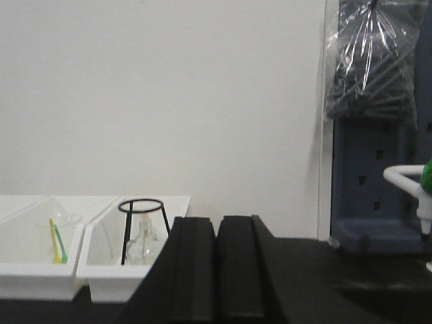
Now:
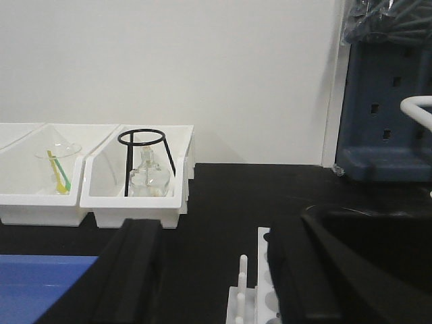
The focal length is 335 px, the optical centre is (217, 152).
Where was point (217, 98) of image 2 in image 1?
[213, 171]
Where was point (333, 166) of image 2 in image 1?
[328, 239]
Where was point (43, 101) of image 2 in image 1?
[48, 175]
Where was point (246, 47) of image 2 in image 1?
[239, 125]
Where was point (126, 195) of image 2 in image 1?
[123, 264]
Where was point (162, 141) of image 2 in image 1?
[160, 209]
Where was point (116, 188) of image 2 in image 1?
[112, 261]
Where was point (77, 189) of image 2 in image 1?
[74, 258]
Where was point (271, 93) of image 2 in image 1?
[264, 166]
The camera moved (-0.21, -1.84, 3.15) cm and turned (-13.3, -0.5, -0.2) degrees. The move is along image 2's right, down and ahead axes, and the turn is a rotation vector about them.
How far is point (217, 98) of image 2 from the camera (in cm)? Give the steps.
Match in image 1: (213, 171)
Lens distortion: small
Without the rotation = (213, 171) rotated by (13.3, 0.5, 0.2) degrees = (216, 93)
Parallax in y = 93 - 98 = -5 px, too small to triangulate
Estimated depth ~ 73.2 cm
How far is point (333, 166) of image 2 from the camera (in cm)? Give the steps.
Match in image 1: (328, 239)
Lens distortion: small
Without the rotation = (328, 239) rotated by (13.3, 0.5, 0.2) degrees = (327, 160)
Parallax in x = 327 - 333 = -6 px, too small to triangulate
Estimated depth ~ 75.1 cm
